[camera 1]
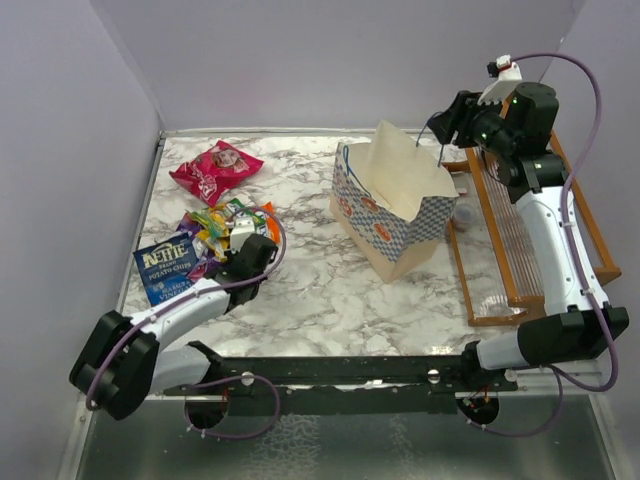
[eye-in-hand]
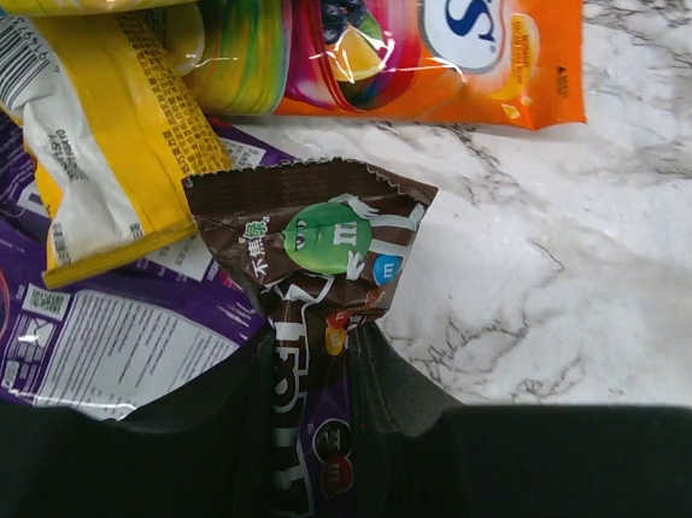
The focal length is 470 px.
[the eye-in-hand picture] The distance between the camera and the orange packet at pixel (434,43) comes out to 6.0 inches.
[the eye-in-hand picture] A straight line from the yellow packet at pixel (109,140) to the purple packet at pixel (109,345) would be 2.7 inches long.
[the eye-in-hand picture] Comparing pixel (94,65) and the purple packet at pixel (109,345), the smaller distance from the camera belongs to pixel (94,65).
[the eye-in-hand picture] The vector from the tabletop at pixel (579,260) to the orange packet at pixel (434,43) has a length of 3.8 inches.
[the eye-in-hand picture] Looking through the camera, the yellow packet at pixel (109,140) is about 4.7 inches away.
